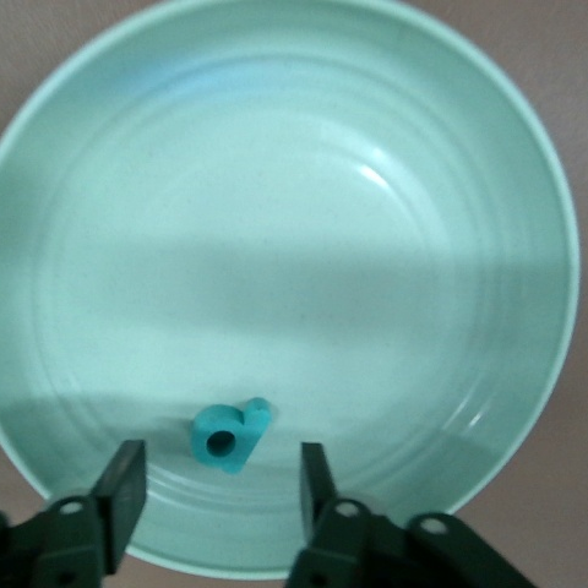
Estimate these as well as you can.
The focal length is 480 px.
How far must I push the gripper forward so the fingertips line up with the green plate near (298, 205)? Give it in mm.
9
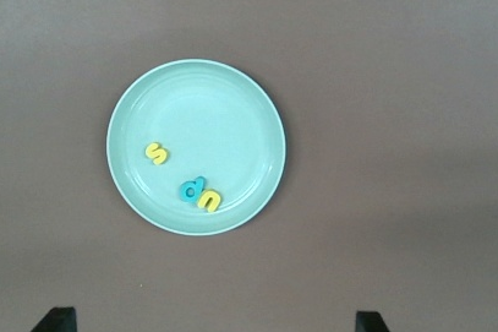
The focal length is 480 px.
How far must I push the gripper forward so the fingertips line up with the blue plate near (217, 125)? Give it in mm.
384
